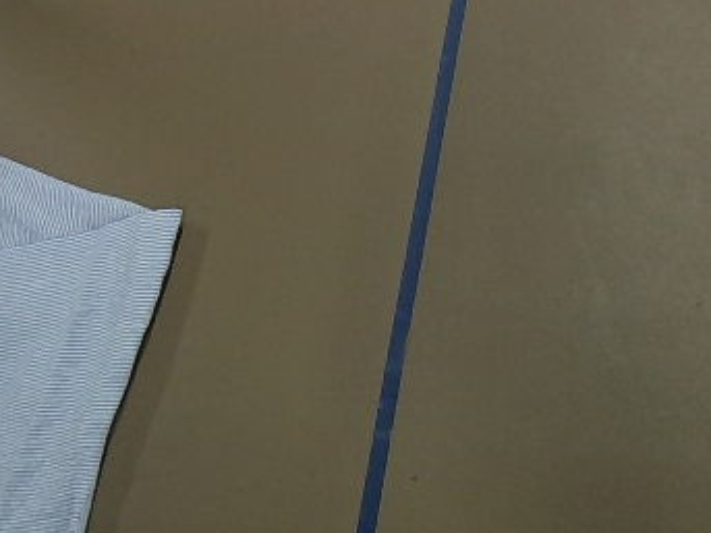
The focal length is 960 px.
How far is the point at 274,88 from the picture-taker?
61.4 centimetres

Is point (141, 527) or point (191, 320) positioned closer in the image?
point (141, 527)

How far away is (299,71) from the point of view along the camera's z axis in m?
0.616

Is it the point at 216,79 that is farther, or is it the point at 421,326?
the point at 216,79

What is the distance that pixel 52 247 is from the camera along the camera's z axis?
600 mm

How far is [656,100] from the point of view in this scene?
1.799 feet

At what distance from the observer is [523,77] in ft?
1.887

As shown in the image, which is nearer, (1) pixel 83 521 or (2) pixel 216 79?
(1) pixel 83 521

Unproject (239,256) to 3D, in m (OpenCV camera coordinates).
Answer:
(-0.068, -0.006, 0.569)

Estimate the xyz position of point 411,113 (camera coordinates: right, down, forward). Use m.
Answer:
(0.034, -0.092, 0.583)

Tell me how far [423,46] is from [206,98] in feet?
0.465

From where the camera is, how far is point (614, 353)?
491mm

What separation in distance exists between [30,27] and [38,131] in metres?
0.087

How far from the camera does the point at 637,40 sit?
568 millimetres

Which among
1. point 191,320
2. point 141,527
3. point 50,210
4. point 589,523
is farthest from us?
point 50,210

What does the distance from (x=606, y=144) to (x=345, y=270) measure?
0.164 metres

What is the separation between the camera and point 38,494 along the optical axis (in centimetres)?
52.5

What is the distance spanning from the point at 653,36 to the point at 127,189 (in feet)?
1.085

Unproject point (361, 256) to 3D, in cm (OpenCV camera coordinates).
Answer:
(0.4, -0.6, 55.0)

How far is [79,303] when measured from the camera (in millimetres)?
576

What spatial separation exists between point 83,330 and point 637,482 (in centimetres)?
32.3

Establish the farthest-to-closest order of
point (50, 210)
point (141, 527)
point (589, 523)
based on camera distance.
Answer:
point (50, 210) > point (141, 527) > point (589, 523)

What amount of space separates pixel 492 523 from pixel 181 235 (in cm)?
25.5
